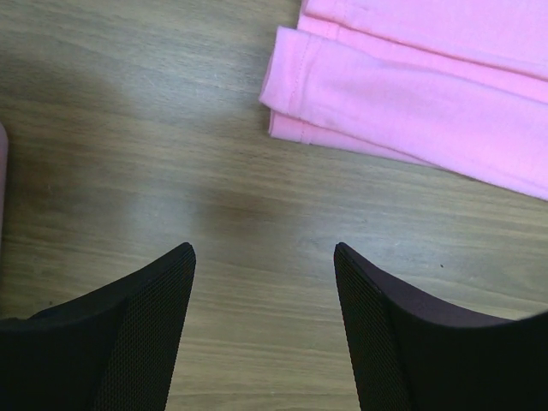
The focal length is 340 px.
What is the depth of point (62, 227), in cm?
19.9
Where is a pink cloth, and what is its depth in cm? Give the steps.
Pixel: (476, 130)
Edges: (401, 151), (426, 69)
Span in the image = sqrt((426 - 401)^2 + (151 - 69)^2) = 86 px
Real span ≈ 4.8 cm
Depth = focal length * real span / span in the image = 340 * 4.8 / 86 = 19.0 cm
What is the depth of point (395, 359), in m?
0.076
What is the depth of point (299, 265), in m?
0.218
